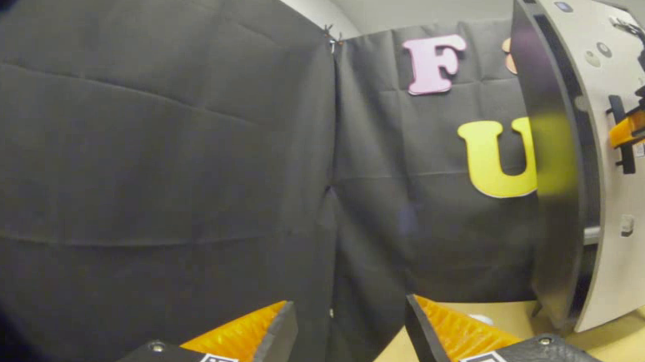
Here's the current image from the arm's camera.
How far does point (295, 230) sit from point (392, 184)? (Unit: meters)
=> ~0.411 m.
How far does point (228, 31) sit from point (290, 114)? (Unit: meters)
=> ~0.452 m.
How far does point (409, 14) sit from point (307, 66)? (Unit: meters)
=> ~2.194 m.
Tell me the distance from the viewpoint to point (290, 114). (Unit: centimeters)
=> ~100.9 cm.
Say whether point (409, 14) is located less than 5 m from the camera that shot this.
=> Yes.
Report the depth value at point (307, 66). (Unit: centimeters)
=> ~110.8 cm.
